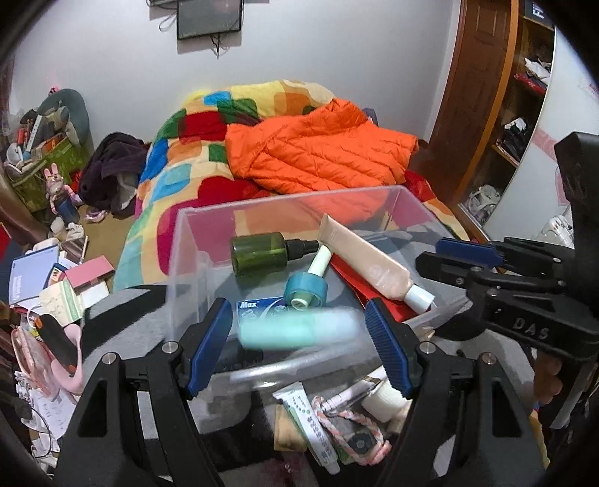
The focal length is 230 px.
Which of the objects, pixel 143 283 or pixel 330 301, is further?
pixel 143 283

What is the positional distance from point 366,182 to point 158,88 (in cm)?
149.6

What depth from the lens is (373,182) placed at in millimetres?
455

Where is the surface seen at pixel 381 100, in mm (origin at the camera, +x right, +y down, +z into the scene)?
(704, -1220, 1618)

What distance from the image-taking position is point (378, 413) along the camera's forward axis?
124 millimetres

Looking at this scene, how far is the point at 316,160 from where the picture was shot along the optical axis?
1.586 feet

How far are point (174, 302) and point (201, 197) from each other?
0.34 metres

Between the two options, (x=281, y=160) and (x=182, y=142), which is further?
(x=182, y=142)

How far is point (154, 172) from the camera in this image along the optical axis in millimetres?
558

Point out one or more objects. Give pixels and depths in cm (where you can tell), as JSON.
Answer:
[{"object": "clear bin", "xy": [210, 240]}, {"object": "mint bottle", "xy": [296, 330], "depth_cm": 17.6}]

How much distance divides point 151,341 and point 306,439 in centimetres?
15.7

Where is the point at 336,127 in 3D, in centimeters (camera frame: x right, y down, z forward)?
(9.7, -30.9, 56.1)

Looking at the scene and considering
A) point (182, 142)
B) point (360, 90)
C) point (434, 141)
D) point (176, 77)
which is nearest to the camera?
point (182, 142)

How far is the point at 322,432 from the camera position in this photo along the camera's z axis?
117mm

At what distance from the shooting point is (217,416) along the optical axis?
0.13 meters

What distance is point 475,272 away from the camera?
102mm

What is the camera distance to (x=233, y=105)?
65.7 cm

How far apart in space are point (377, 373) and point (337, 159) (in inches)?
16.95
